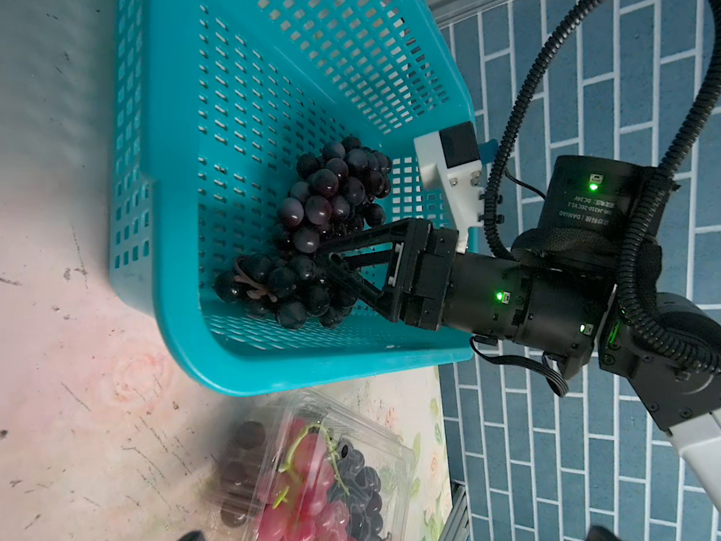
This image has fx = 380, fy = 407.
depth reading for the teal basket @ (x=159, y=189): 12.2 centimetres
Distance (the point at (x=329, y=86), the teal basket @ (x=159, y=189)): 27.8 centimetres
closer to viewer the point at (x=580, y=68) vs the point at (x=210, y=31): the point at (x=210, y=31)
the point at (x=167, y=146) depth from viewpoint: 12.4 centimetres
